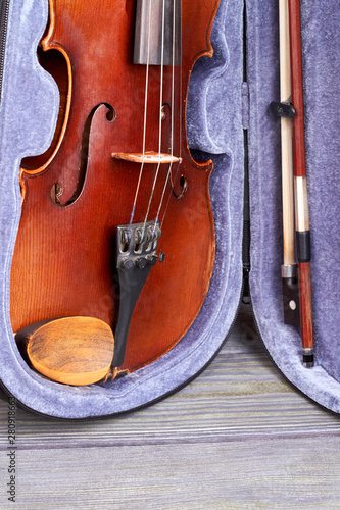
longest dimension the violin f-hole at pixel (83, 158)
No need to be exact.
8 cm
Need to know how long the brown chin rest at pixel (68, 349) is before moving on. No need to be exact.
7 cm
